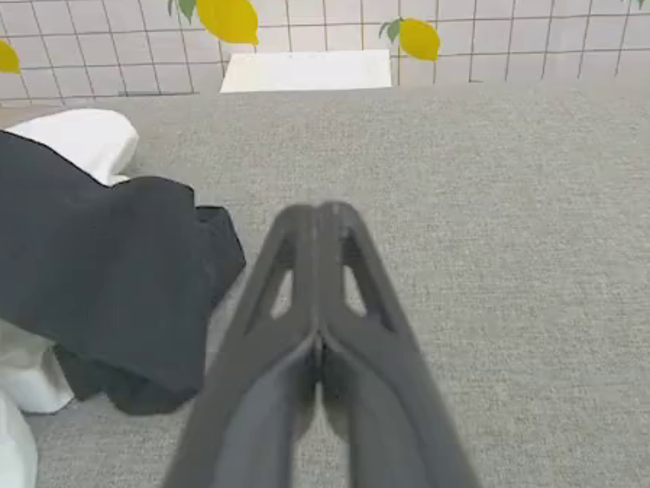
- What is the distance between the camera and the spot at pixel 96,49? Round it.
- 39 inches.
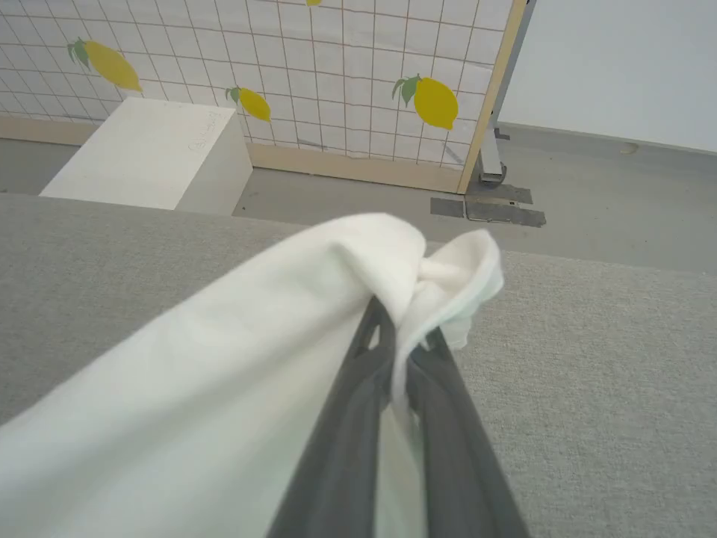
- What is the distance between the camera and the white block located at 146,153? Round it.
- 26 inches.
